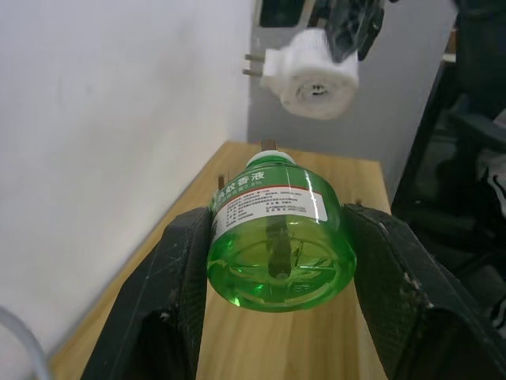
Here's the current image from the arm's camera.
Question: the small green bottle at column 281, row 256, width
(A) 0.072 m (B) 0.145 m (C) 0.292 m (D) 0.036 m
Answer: (D)

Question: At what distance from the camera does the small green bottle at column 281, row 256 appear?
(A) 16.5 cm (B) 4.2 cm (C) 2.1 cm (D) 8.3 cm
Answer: (D)

